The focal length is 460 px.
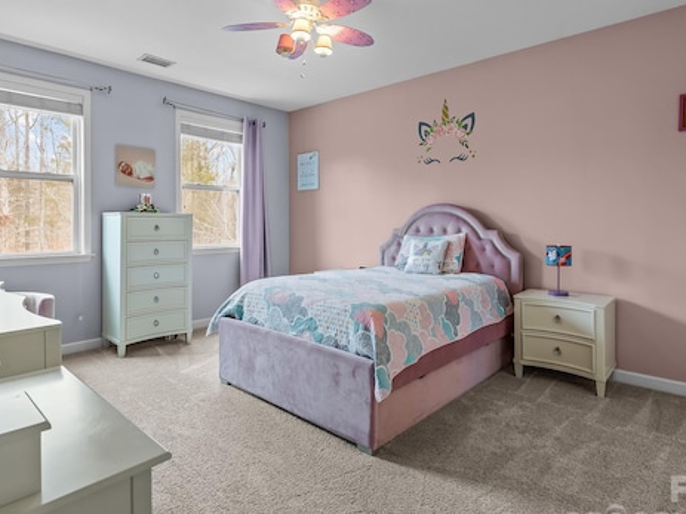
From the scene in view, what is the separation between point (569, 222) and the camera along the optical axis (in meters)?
3.39

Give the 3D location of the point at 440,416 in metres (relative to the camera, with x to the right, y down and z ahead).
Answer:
(0.57, 0.92, 2.66)

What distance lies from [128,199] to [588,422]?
13.2ft

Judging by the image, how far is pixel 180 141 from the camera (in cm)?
454

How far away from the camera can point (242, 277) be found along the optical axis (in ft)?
16.7

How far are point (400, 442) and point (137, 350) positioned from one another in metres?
2.67

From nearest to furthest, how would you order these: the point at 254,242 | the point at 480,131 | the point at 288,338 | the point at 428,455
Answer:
the point at 428,455
the point at 288,338
the point at 480,131
the point at 254,242

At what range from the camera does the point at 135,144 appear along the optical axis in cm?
422

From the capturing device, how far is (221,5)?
9.39 ft

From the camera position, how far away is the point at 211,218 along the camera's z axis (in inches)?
195

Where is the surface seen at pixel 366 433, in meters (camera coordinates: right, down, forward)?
(0.12, 0.85, 2.25)

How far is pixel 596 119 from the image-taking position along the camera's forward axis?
3.22 m

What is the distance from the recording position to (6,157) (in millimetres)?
3616

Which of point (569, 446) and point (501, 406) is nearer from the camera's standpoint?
point (569, 446)

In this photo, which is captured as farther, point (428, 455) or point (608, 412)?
point (608, 412)

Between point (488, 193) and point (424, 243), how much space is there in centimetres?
69

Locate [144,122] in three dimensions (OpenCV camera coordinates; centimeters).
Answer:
(-187, -127, 426)

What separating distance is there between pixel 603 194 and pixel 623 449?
1.75m

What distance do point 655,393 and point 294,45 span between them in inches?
126

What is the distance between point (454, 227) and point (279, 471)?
2543mm

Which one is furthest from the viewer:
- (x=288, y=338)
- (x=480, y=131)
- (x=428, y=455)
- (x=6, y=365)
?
(x=480, y=131)

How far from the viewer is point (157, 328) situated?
160 inches

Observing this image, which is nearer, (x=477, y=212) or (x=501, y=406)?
(x=501, y=406)
